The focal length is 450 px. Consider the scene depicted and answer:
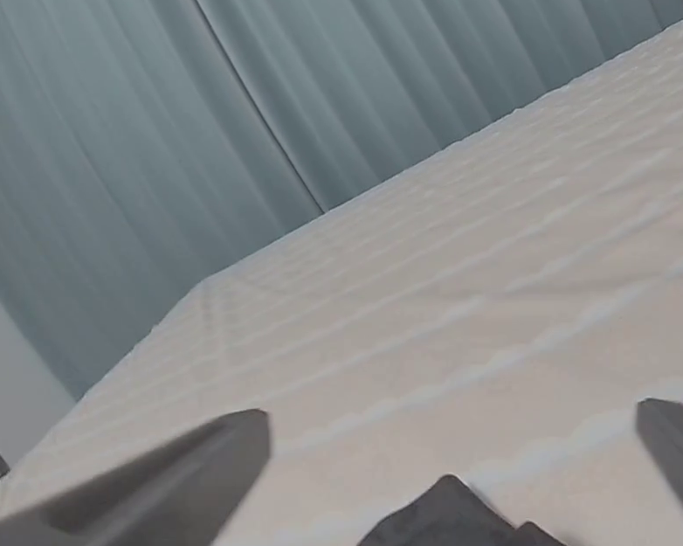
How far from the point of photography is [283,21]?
1.21 metres

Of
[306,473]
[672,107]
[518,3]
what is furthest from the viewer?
[518,3]

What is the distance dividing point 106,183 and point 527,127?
4.902 feet

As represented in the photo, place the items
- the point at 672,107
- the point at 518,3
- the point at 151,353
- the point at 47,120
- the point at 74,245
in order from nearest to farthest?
the point at 672,107 < the point at 151,353 < the point at 518,3 < the point at 47,120 < the point at 74,245

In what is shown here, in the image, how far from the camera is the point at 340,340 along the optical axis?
0.42 meters

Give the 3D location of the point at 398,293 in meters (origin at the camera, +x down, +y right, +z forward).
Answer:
(0.019, 0.053, 0.427)

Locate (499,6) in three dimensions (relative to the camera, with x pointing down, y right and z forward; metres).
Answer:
(-0.739, 0.422, 1.067)

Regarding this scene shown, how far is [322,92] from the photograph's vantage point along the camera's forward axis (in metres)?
1.28

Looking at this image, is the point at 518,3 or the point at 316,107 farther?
the point at 316,107

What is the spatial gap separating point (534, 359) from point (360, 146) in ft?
3.87

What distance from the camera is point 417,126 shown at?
126.9 cm

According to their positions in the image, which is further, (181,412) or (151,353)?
(151,353)

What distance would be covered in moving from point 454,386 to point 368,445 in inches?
2.40

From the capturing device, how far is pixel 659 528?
0.12m

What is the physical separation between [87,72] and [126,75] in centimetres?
17.3

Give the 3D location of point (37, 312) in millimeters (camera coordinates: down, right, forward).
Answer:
(221, -1402, 1978)

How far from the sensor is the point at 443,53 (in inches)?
45.67

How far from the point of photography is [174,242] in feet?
5.36

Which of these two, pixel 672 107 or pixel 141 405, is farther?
pixel 141 405

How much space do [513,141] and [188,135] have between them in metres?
1.13

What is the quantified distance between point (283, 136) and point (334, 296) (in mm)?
967

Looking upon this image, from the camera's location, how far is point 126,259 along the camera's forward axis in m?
1.72

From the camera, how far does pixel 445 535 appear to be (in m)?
0.16
